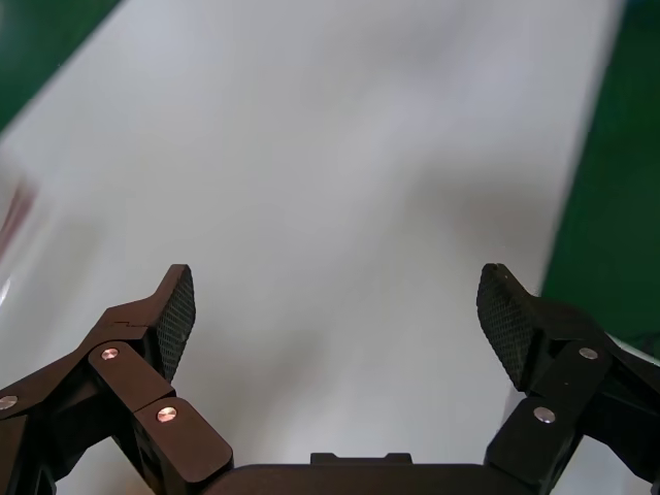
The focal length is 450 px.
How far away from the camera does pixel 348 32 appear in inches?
20.44

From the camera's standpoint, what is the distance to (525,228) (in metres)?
0.483

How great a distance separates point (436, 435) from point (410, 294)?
0.421ft

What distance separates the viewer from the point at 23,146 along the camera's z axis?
0.409 metres

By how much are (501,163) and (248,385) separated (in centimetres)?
35.4

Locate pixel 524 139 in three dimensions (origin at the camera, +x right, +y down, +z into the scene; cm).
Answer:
(21.7, -12.1, 51.9)

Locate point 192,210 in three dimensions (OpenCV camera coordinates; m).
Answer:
(-0.133, -0.035, 0.426)

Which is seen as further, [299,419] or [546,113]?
[546,113]

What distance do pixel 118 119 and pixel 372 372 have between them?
0.351 meters

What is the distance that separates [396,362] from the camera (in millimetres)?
415

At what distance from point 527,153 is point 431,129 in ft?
0.369

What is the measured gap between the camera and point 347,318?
0.420m

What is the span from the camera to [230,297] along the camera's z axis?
40.9 cm

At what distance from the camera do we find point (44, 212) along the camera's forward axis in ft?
1.304

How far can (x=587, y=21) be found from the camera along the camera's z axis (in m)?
0.589

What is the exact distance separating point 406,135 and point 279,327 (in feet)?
0.808

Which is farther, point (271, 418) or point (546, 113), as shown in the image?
point (546, 113)

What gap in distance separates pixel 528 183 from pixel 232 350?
0.360 m

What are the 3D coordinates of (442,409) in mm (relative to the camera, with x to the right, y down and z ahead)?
(101, 147, 410)

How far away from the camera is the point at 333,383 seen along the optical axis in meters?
0.399
